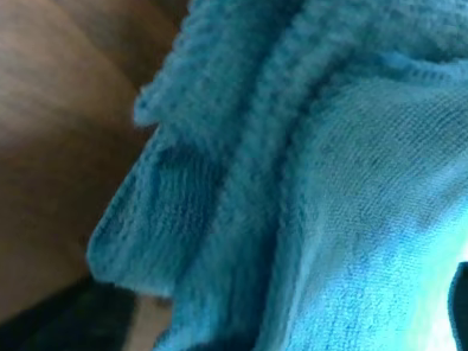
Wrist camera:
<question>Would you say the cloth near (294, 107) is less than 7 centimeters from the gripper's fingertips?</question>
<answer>Yes</answer>
